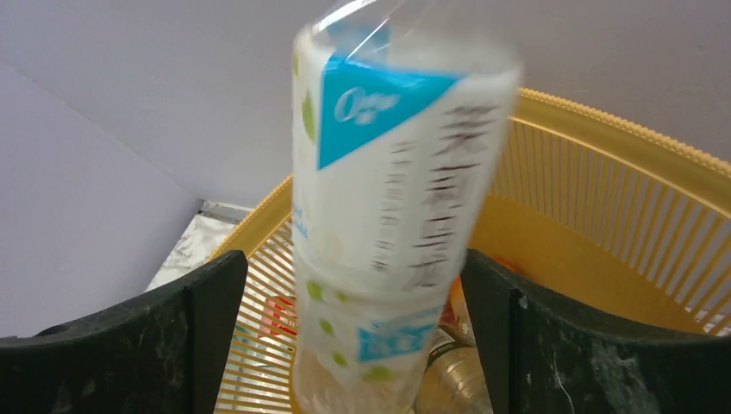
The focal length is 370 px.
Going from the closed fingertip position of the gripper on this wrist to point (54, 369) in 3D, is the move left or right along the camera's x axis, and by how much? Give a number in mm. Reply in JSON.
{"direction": "left", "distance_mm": 43}

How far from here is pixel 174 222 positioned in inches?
32.02

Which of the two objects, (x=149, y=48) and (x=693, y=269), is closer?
(x=693, y=269)

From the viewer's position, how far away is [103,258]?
2.322ft

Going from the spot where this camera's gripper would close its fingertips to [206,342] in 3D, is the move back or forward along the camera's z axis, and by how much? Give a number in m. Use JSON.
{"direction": "back", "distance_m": 0.037}

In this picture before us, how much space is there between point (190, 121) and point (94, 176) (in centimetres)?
35.0

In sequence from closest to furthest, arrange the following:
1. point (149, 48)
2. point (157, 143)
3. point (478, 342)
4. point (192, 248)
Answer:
point (478, 342) → point (149, 48) → point (157, 143) → point (192, 248)

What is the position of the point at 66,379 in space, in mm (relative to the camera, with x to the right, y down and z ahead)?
(-50, 28, 61)

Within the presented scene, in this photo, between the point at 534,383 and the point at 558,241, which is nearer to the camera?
the point at 534,383

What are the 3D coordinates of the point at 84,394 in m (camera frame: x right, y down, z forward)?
(-0.050, 0.032, 0.065)

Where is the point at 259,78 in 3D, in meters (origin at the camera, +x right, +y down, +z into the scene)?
(-0.094, -0.114, 0.323)

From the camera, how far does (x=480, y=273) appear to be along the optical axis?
124 millimetres

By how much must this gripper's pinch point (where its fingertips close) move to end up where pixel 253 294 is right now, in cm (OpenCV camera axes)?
(-6.8, 3.7, 9.4)

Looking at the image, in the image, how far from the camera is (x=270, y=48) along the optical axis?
0.284 meters

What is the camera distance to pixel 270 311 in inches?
9.74

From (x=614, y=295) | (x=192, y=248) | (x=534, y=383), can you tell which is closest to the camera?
(x=534, y=383)

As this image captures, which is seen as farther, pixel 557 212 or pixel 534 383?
pixel 557 212

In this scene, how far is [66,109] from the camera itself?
0.635 meters

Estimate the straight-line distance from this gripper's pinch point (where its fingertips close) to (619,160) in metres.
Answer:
0.131

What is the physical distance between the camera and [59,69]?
0.504 meters

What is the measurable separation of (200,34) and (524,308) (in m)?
0.324

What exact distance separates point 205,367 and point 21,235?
720mm

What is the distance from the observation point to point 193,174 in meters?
0.694

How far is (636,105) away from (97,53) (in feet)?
1.671

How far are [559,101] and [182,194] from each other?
81.4 centimetres

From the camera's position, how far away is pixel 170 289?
0.101 meters

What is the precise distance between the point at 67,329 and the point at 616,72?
0.238m
